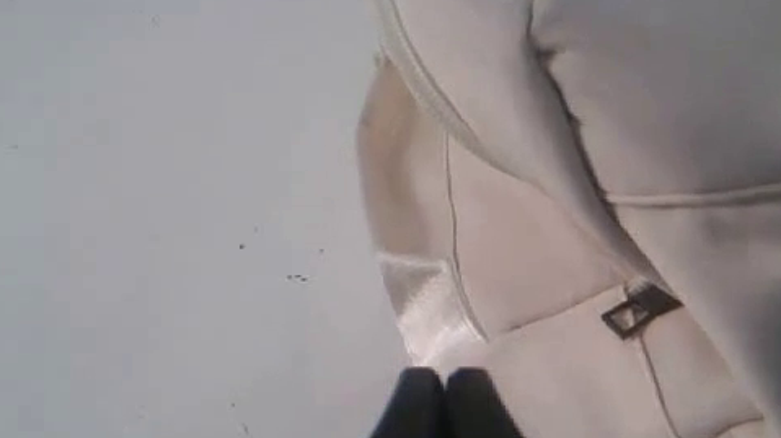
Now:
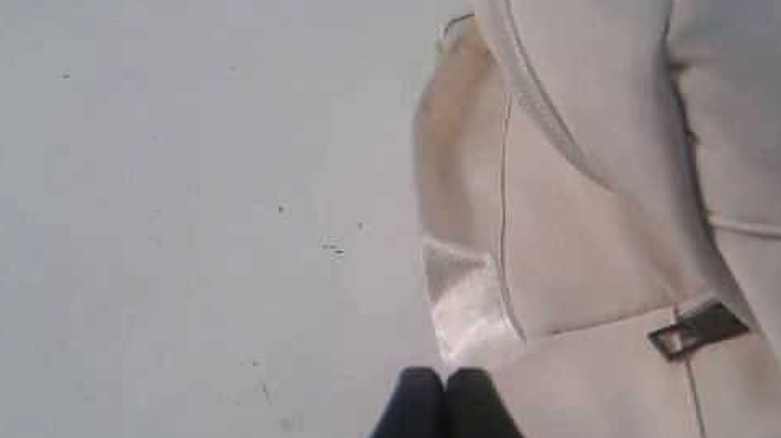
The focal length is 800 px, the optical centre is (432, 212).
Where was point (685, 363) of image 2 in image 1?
[639, 339]
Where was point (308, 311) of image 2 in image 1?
[278, 345]
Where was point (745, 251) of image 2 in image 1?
[646, 224]
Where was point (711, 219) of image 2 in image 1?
[609, 197]
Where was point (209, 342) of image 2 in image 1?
[183, 392]
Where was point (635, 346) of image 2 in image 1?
[591, 329]
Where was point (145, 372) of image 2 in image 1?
[123, 431]
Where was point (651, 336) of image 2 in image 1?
[604, 317]
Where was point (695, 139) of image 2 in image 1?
[577, 121]
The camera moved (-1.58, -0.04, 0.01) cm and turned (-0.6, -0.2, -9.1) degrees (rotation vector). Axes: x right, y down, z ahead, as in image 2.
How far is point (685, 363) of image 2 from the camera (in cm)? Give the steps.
Match in image 1: (639, 339)
Lens distortion: small
Corrected for the turn = (639, 339) rotated by (0.6, 0.2, 9.1) degrees = (620, 362)
Parallax in x = 620 - 685 = -65 px
Pixels from centre = 620 - 432 = 188 px
Depth = (focal length * move right - pixels from centre * move ahead) / parallax = (800 * (-1.58) - 188 * 0.01) / (-65) = (-1264 - 1.88) / (-65) = -1265.88 / (-65) = 19.5 cm
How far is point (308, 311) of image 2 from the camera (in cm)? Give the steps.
Match in image 1: (278, 345)
Lens distortion: small
Corrected for the turn = (278, 345) rotated by (0.6, 0.2, 9.1) degrees = (263, 311)
Parallax in x = 263 - 308 = -45 px
Pixels from centre = 263 - 432 = -169 px
Depth = (focal length * move right - pixels from centre * move ahead) / parallax = (800 * (-1.58) - (-169) * 0.01) / (-45) = (-1264 - (-1.69)) / (-45) = -1262.31 / (-45) = 28.1 cm
